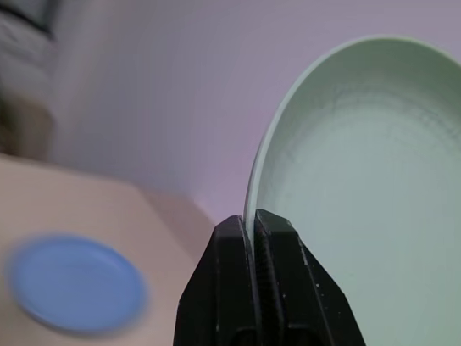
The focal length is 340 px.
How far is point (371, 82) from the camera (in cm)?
13.6
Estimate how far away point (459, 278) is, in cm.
15.2
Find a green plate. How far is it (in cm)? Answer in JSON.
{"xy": [374, 159], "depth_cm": 14.1}
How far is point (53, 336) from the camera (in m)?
0.40
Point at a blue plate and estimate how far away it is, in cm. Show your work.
Pixel: (54, 269)
Edges: (9, 268), (145, 301)
Span in the image = sqrt((145 - 9)**2 + (301 - 268)**2) = 140 px
Real span ~ 19.7 cm
Depth = focal length * real span / span in the image = 340 * 19.7 / 140 = 47.8 cm
